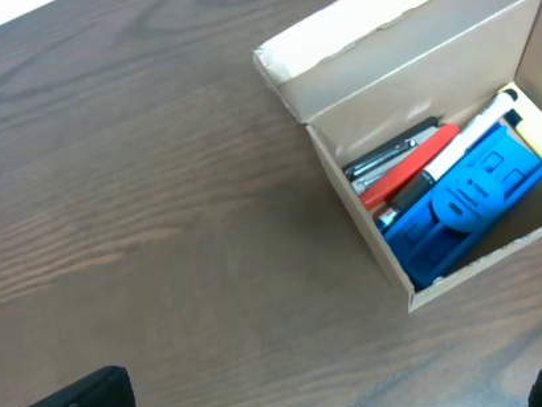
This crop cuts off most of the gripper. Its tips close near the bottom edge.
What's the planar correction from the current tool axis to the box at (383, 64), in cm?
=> 3.8 cm to the right; 5.1 cm up
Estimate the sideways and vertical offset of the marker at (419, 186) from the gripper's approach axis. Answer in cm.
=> 7.5 cm to the right; 4.4 cm down
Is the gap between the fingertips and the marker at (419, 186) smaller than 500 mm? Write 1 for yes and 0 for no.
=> 1
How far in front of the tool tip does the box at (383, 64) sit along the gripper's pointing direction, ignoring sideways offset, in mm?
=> About 239 mm
